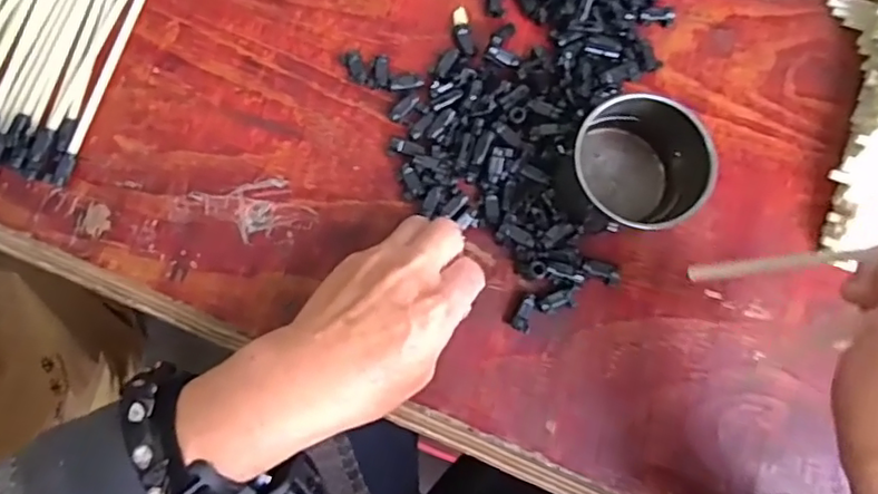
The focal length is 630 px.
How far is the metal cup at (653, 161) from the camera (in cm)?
38.8
